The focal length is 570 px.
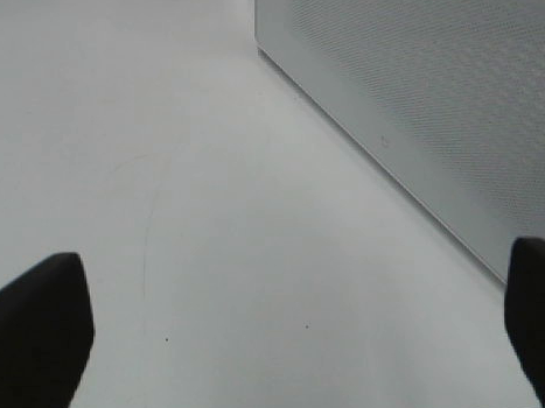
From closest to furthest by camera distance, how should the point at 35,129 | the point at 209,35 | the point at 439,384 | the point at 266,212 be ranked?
the point at 439,384 < the point at 266,212 < the point at 35,129 < the point at 209,35

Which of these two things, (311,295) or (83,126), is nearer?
(311,295)

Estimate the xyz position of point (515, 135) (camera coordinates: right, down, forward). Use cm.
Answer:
(14.0, -3.9, 32.7)

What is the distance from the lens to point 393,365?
0.378 m

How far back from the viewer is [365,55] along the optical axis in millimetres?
409

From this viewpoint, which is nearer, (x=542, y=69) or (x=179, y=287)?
(x=542, y=69)

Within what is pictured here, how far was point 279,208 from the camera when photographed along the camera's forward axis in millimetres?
448

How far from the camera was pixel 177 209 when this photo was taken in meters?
0.447

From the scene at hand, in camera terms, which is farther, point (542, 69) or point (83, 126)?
point (83, 126)

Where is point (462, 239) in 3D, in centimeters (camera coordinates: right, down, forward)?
(14.1, 2.6, 42.5)

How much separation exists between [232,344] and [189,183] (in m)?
0.137

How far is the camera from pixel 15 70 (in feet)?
1.754

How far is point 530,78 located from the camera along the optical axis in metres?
0.298

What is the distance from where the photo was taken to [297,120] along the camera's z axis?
0.503 metres

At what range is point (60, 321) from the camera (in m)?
0.111

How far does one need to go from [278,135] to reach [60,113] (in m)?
0.189

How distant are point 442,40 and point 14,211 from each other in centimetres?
32.9

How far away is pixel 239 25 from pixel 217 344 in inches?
13.25

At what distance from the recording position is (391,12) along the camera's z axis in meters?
0.364

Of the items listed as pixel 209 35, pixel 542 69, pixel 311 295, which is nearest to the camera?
pixel 542 69

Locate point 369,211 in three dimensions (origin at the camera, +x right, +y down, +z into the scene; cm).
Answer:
(7.5, 0.6, 44.7)

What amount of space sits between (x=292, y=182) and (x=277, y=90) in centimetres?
10.8

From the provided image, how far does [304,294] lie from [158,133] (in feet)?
0.628
